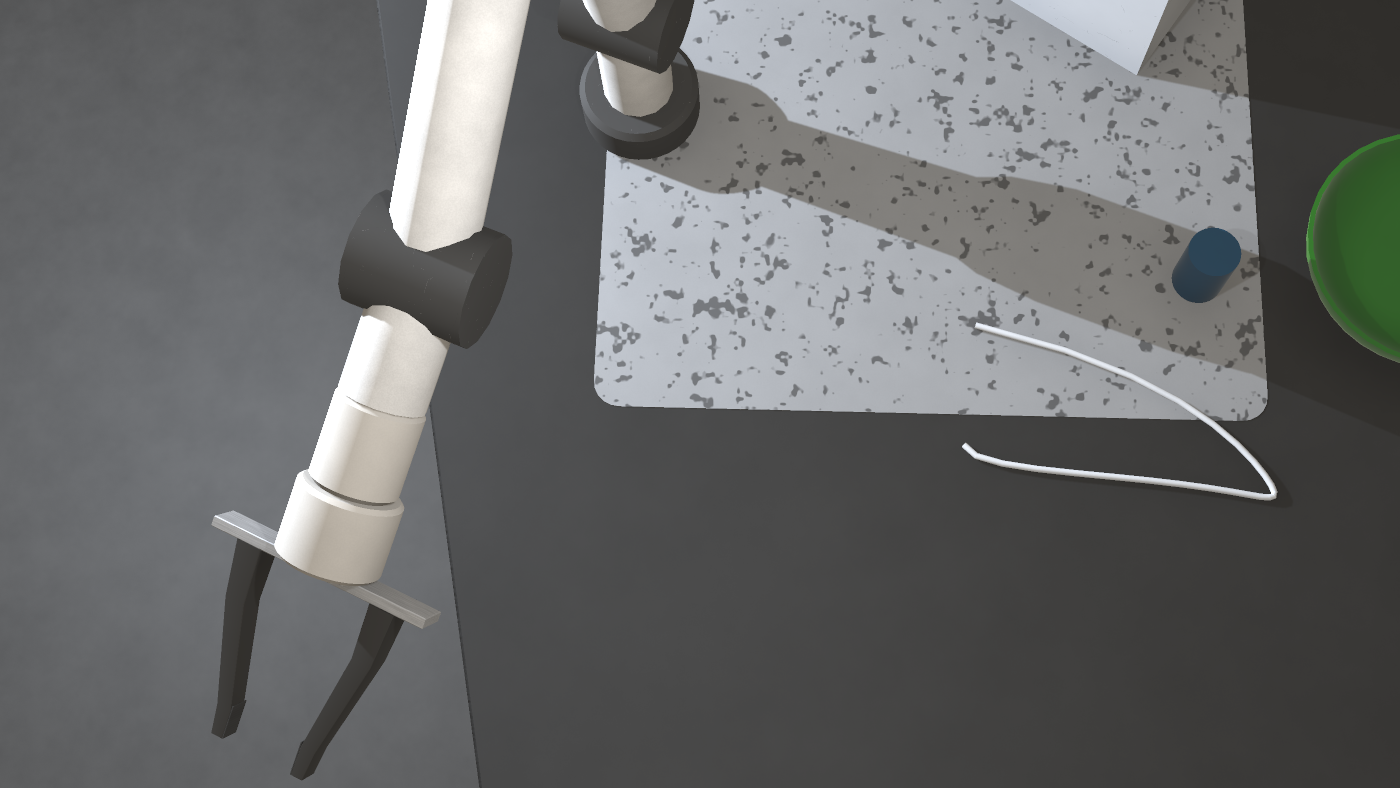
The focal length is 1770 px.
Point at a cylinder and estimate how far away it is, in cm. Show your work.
Pixel: (1206, 265)
Endpoints: (1183, 298), (1228, 232)
Apparent size = sqrt((1228 - 1183)**2 + (298 - 232)**2) = 80 px
Actual size ~ 5.2 cm
Distance = focal length * actual size / apparent size = 1770 * 5.2 / 80 = 115.0 cm
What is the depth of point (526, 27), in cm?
121.7
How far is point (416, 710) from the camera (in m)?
1.996
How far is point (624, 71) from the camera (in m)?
1.097
